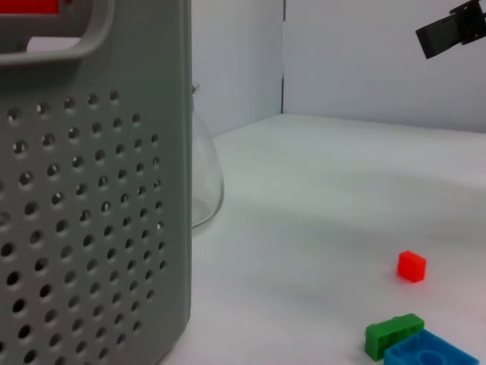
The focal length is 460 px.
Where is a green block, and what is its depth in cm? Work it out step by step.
Position in the image: (390, 332)
Edges: (365, 349), (413, 314)
Apparent span = √((413 - 365)² + (349 - 314)²) = 59 px
Actual span ≈ 3.3 cm
Distance from the camera = focal length · actual span / apparent span = 460 · 3.3 / 59 = 25.7 cm
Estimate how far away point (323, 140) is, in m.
0.674
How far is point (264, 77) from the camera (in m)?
0.796
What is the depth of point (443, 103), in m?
0.737
